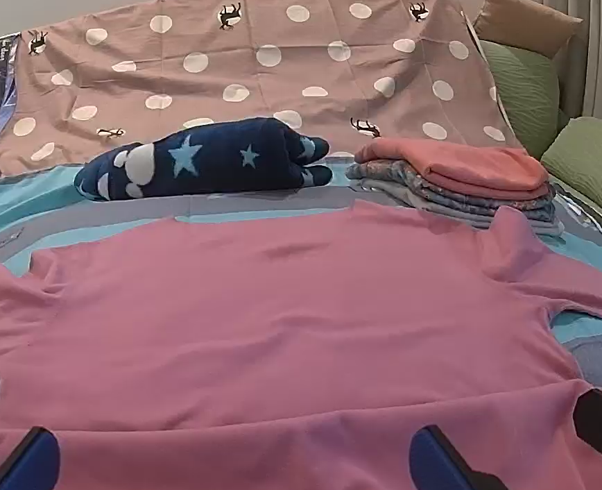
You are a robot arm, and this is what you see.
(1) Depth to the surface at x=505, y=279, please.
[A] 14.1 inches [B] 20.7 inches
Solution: A
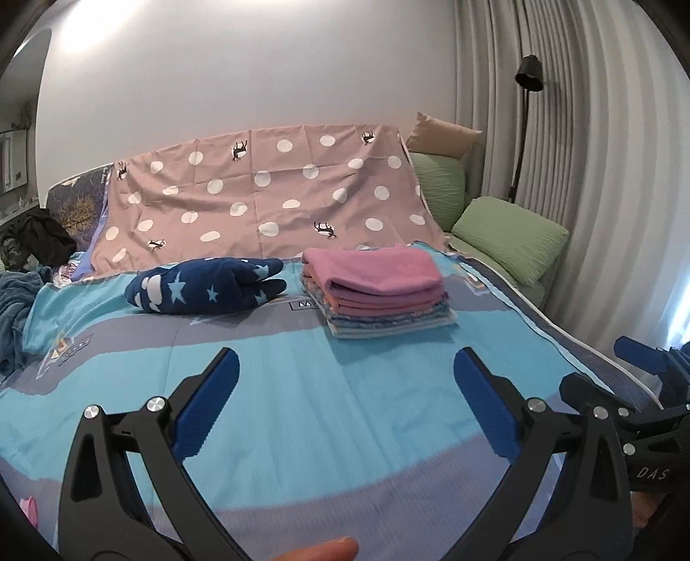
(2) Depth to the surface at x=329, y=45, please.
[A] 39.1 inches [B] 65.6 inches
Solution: A
